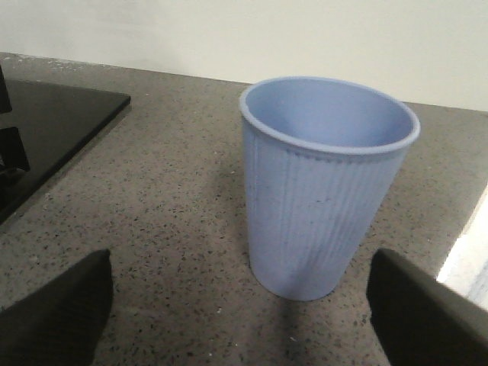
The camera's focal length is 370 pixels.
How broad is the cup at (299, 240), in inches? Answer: To fit around the cup at (299, 240), the fingers should spread 2.7 inches.
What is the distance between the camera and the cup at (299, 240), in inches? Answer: In this image, the depth of the cup at (299, 240) is roughly 6.9 inches.
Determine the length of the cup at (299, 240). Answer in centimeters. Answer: The actual length of the cup at (299, 240) is close to 11.4 centimeters.
